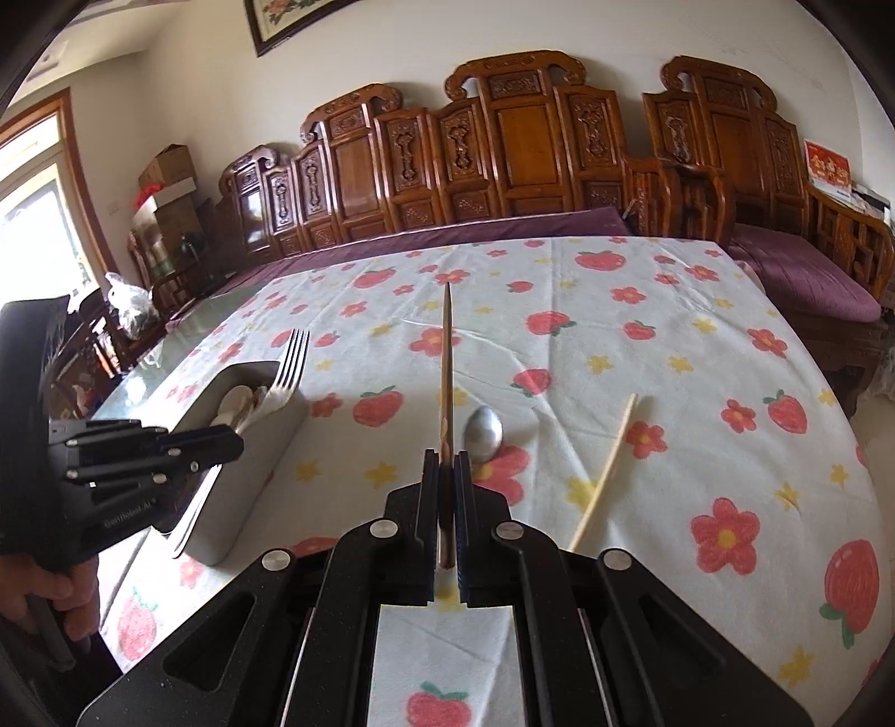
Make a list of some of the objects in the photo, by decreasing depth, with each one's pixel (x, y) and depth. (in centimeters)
carved wooden armchair: [173, 293], 139.1 cm
carved wooden armchair: [522, 134], 96.3 cm
carved wooden sofa: [522, 133], 96.2 cm
purple seat cushion: [607, 221], 87.8 cm
metal spoon: [483, 431], 25.2 cm

